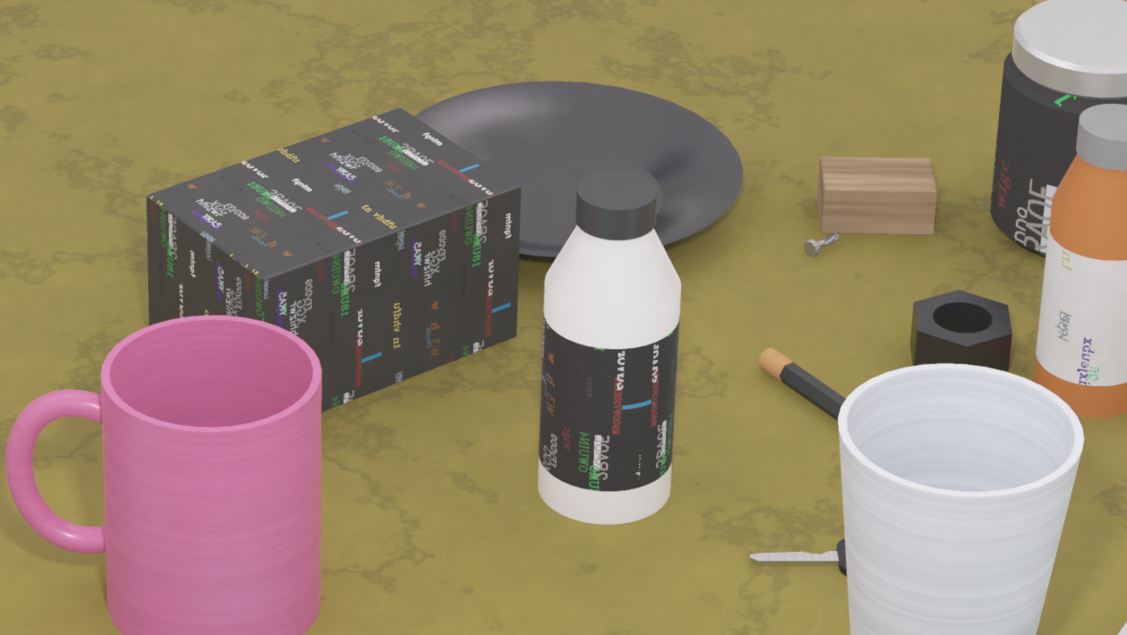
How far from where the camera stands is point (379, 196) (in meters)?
1.717

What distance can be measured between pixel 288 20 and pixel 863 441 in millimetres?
551

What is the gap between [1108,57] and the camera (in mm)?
1789

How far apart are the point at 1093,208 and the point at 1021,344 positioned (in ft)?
0.350

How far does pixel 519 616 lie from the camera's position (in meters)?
1.598

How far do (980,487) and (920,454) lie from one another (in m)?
0.025

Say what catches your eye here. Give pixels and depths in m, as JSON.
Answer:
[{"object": "nut", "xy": [961, 331], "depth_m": 1.769}, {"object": "bottle", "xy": [609, 358], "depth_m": 1.613}]

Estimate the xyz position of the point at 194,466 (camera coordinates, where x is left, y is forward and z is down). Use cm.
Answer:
(13.0, 152.3, 5.2)

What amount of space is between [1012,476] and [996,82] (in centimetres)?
45.3

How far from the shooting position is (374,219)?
5.582ft

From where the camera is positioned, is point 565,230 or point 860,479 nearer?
point 860,479

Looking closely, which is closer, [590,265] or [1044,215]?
[590,265]

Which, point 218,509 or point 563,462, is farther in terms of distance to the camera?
point 563,462

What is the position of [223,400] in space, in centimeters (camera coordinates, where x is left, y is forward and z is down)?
(12.6, 159.8, 3.1)

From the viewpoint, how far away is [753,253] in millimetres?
1830

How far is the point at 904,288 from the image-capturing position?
180.9 centimetres

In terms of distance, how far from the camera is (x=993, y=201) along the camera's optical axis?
184.5cm

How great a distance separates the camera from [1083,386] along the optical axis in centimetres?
172.1
